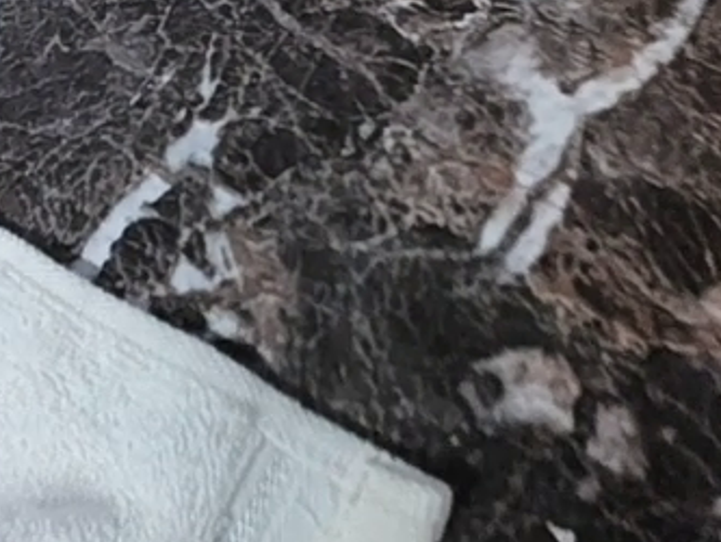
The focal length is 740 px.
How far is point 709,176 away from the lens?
10.2 cm

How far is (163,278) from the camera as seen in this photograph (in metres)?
0.118

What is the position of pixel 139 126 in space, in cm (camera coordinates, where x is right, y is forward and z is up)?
(-3.9, 12.5, 2.5)

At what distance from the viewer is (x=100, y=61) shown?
13.0cm

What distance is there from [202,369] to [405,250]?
36 millimetres

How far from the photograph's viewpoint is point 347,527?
0.103 metres

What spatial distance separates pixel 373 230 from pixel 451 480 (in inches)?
1.52

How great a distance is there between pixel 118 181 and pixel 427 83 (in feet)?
0.181

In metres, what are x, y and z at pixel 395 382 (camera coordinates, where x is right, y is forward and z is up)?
(0.005, 0.107, -0.016)

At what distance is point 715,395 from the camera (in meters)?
0.097

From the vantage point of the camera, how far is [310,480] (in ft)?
0.346

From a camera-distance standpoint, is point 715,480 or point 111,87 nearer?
point 715,480

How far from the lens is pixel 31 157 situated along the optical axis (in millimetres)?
129

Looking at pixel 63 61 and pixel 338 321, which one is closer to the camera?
pixel 338 321

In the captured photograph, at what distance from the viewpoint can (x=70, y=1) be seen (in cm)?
13.5

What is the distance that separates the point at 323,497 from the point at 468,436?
0.023m

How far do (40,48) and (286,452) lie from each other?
0.093 metres

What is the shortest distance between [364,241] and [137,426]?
0.046m

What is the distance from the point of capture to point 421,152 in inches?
4.44

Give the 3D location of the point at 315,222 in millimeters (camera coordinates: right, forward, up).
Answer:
(-7, 114, 8)
